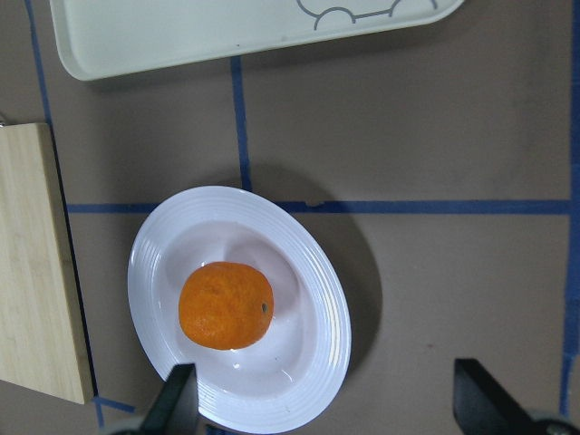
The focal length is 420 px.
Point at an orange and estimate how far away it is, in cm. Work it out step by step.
Position in the image: (227, 299)
Edges: (178, 305), (273, 305)
Span in pixels = 273 − 178 = 95 px
True span ≈ 7.5 cm
Depth = focal length × true span ÷ span in pixels = 420 × 7.5 ÷ 95 = 33.2 cm
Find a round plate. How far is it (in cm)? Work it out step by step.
Position in the image: (270, 385)
Edges: (147, 217), (331, 401)
Span in pixels = √((331 − 147)² + (401 − 217)²) = 260 px
True span ≈ 22.2 cm
Depth = focal length × true span ÷ span in pixels = 420 × 22.2 ÷ 260 = 35.9 cm
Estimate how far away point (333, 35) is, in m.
0.30
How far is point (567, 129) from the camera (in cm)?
26.4
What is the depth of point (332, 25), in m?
0.31
